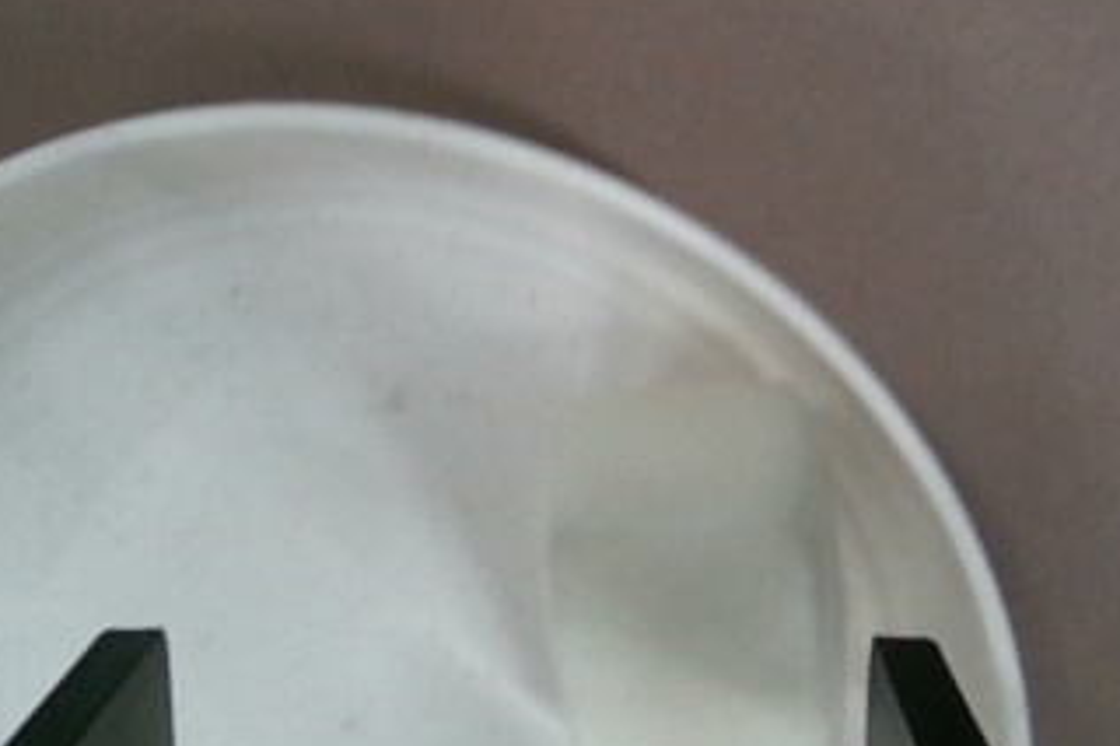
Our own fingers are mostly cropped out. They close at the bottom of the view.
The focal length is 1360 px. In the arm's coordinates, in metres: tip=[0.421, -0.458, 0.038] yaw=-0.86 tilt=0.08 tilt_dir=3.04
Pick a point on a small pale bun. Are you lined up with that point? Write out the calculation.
Small pale bun: pixel (687, 625)
Where the gripper would land: (547, 606)
Gap right in the picture: about 0.021 m
Gap up in the picture: about -0.002 m
Picture right, in the arm's axes = (cos(yaw), sin(yaw)) = (cos(-0.86), sin(-0.86)) = (0.652, -0.758)
Picture up, in the arm's axes = (-sin(yaw), cos(yaw)) = (0.758, 0.652)
Move = gap right * picture right + gap up * picture up = 0.021 * (0.652, -0.758) + (-0.002) * (0.758, 0.652) = (0.012, -0.017) m
New position = tip + move = (0.421, -0.458) + (0.012, -0.017) = (0.433, -0.475) m
Length of the move = sqrt(0.012^2 + (-0.017)^2) = 0.021 m
Lined up (within 0.02 m)? 0.021 >= 0.02, so no
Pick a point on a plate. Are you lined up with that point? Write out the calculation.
Plate: pixel (173, 415)
Where the gripper would land: (547, 606)
Gap right in the picture: about -0.055 m
Gap up in the picture: about 0.029 m
Picture right, in the arm's axes = (cos(yaw), sin(yaw)) = (cos(-0.86), sin(-0.86)) = (0.652, -0.758)
Picture up, in the arm's axes = (-sin(yaw), cos(yaw)) = (0.758, 0.652)
Move = gap right * picture right + gap up * picture up = -0.055 * (0.652, -0.758) + 0.029 * (0.758, 0.652) = (-0.014, 0.061) m
New position = tip + move = (0.421, -0.458) + (-0.014, 0.061) = (0.407, -0.397) m
Length of the move = sqrt((-0.014)^2 + 0.061^2) = 0.063 m
Lined up (within 0.02 m)? 0.063 >= 0.02, so no
